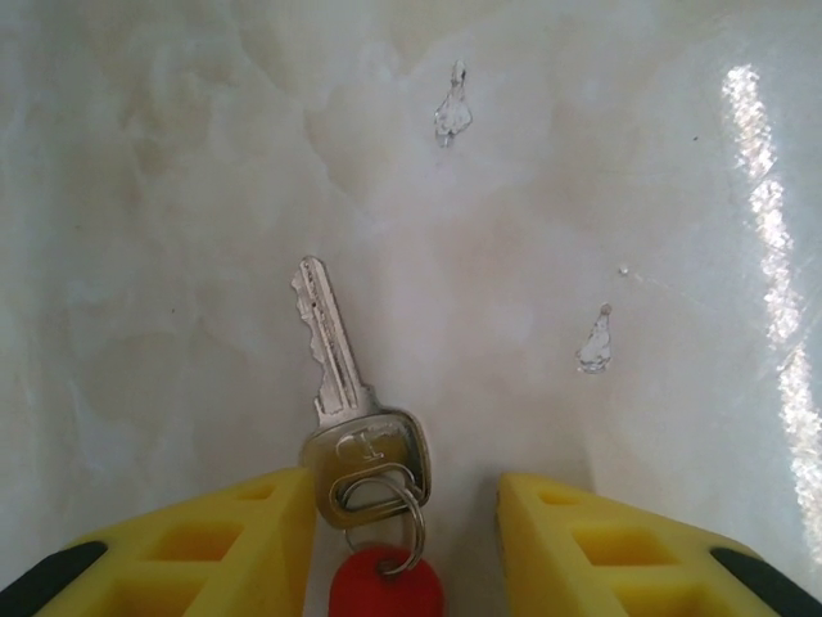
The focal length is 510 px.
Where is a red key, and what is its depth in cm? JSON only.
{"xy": [364, 591], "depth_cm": 9.3}
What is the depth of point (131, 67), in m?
0.112
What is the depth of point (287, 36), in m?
0.105
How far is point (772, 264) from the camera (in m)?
0.086
